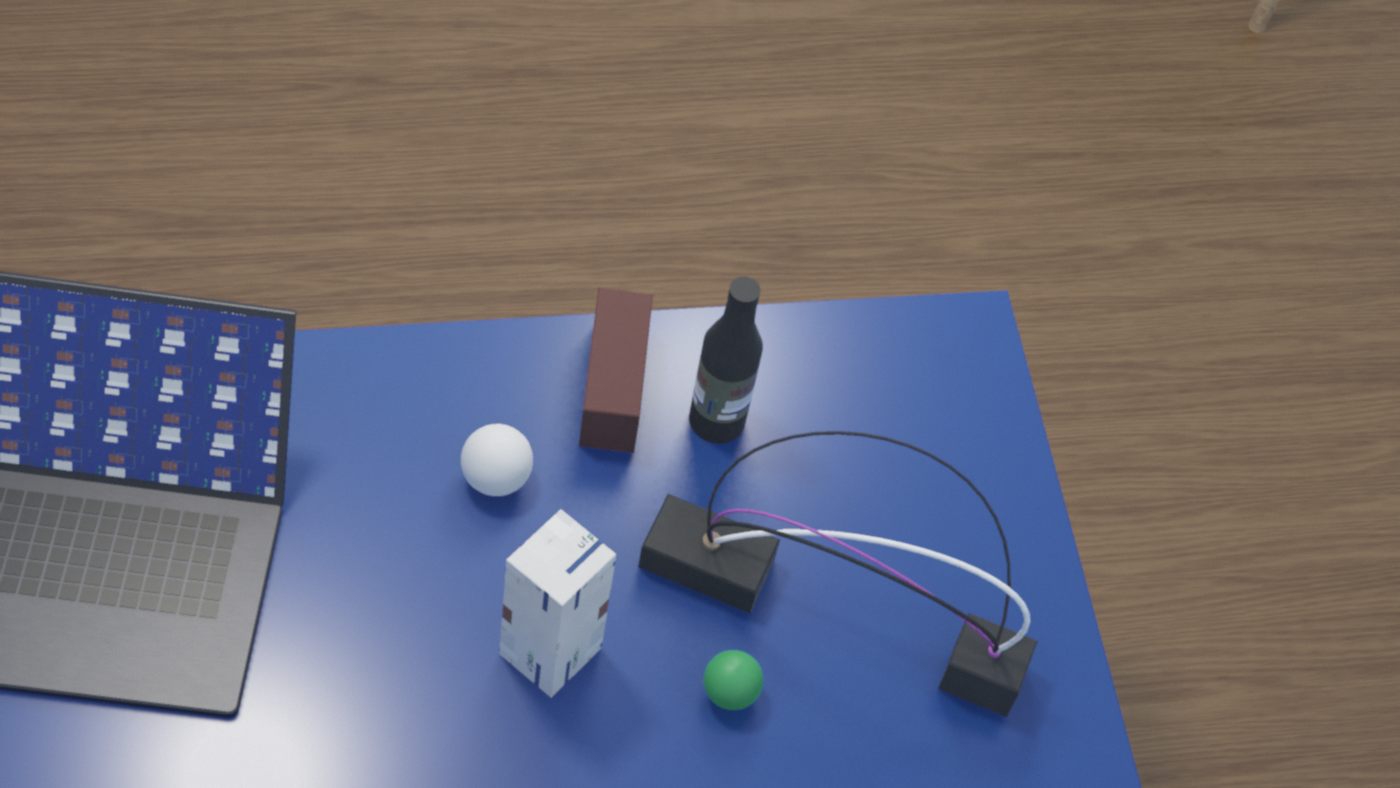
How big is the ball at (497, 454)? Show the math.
Physical size ≈ 7.0 cm
Endpoints: (497, 424), (497, 495)
Size in the image = 495 − 424 = 71 px
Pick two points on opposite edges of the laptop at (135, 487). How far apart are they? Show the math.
Physical size ≈ 38.6 cm
Endpoints: (121, 704), (148, 291)
Size in the image = √((148 − 121)² + (704 − 291)²) = 414 px
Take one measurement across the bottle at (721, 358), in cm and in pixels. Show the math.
Physical size ≈ 5.8 cm
Endpoints: (700, 354), (758, 365)
Size in the image = √((758 − 700)² + (365 − 354)²) = 59 px
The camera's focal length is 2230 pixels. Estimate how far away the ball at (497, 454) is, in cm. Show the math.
Distance = focal length × physical size / size in the image = 2230 × 7.0 / 71 = 219.9 cm
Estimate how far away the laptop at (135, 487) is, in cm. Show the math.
Distance = focal length × physical size / size in the image = 2230 × 38.6 / 414 = 207.9 cm
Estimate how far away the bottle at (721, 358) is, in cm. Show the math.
Distance = focal length × physical size / size in the image = 2230 × 5.8 / 59 = 219.2 cm
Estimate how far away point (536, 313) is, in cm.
322.4
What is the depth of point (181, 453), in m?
2.166
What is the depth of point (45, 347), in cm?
212.0
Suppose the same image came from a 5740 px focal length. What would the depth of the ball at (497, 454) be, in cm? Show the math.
Distance = focal length × physical size / size in the image = 5740 × 7.0 / 71 = 565.9 cm
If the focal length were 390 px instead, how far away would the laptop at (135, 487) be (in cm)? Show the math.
Distance = focal length × physical size / size in the image = 390 × 38.6 / 414 = 36.4 cm
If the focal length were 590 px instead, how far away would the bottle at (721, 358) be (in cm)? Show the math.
Distance = focal length × physical size / size in the image = 590 × 5.8 / 59 = 58.0 cm
